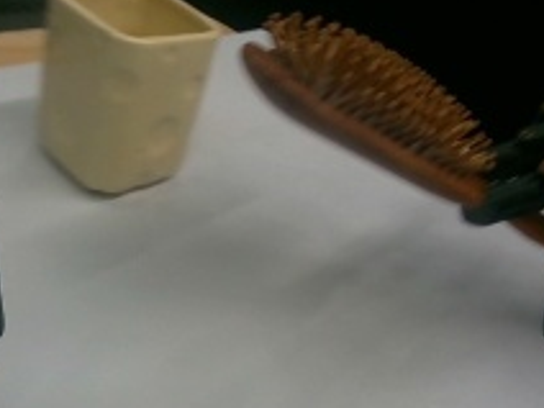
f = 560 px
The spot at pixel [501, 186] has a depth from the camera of 303 millimeters.
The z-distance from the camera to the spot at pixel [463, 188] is 287 millimeters.
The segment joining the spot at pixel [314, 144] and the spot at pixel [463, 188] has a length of 231 millimeters.
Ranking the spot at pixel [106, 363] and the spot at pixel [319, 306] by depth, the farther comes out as the spot at pixel [319, 306].
